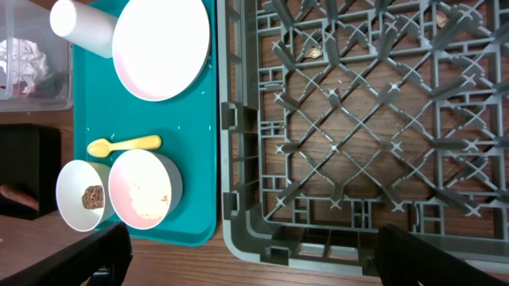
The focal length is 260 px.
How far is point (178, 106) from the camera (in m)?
0.409
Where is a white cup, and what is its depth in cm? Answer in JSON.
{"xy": [83, 25], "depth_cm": 38.6}
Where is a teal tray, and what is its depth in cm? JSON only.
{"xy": [117, 117], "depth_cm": 45.6}
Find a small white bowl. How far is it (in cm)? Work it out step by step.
Location: (83, 174)
Edges: (81, 161), (87, 230)
Size in the image = √((87 − 81)² + (230 − 161)²) = 69 px
Actual size ≈ 11.9 cm
Distance from the camera = focal length × actual size / size in the image = 260 × 11.9 / 69 = 44.8 cm
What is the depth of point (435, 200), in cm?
27.5
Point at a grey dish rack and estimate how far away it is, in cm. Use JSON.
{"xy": [299, 241], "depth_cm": 28.5}
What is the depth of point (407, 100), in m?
0.294
